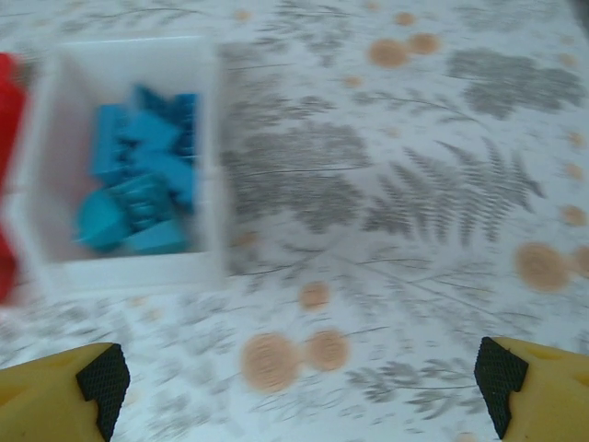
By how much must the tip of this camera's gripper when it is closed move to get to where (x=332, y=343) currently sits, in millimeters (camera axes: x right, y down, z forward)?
(24, 50, 157)

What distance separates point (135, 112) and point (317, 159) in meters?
0.145

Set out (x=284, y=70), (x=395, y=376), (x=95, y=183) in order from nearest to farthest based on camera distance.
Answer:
(x=395, y=376), (x=95, y=183), (x=284, y=70)

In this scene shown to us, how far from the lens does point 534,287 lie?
0.267 metres

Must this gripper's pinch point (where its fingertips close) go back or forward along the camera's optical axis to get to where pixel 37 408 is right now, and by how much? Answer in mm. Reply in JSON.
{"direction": "back", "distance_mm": 29}

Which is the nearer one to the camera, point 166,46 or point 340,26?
point 166,46

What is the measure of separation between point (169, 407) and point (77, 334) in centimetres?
8.4

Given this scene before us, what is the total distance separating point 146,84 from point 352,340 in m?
0.255

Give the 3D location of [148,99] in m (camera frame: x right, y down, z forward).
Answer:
(-0.116, -0.094, 0.279)

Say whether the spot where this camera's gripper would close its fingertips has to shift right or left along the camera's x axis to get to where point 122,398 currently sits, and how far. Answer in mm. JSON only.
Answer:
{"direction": "left", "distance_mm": 47}

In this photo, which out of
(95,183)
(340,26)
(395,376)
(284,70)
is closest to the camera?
(395,376)

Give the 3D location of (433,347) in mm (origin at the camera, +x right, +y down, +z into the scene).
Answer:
(95, 89, 250)

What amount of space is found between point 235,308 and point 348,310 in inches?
3.21

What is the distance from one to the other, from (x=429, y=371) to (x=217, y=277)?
0.514 ft

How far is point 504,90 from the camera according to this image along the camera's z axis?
34.0cm

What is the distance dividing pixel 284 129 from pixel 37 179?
0.188 m

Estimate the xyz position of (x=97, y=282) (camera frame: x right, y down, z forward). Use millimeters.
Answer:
(-128, 39, 228)

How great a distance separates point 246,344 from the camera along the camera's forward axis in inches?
9.81

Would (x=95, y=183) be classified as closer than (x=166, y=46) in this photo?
No

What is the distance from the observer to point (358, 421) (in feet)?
0.760

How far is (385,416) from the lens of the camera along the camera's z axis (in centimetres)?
23.3

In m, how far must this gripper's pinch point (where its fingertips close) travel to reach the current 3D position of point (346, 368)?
0.167

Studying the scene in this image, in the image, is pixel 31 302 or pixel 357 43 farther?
pixel 357 43

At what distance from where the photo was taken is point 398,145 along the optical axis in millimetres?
314

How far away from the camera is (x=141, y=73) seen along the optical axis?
0.278 meters

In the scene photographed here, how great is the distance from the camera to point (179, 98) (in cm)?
29.8

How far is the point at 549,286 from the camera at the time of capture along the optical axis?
26.7cm
